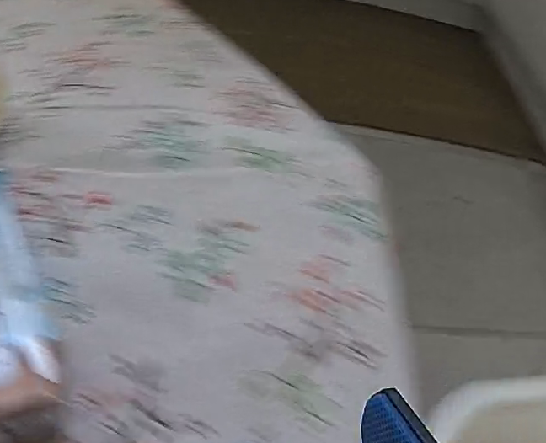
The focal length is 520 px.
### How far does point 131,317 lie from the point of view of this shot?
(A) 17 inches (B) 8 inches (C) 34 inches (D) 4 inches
(B)

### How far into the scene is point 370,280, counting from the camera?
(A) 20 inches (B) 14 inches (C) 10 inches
(C)

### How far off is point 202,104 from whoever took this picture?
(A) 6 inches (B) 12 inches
(B)

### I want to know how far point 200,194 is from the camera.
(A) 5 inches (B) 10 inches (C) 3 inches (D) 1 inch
(B)

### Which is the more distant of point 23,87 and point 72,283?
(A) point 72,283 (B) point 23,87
(B)

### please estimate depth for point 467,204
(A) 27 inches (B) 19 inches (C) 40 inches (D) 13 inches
(A)

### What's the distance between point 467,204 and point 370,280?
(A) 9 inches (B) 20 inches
(B)

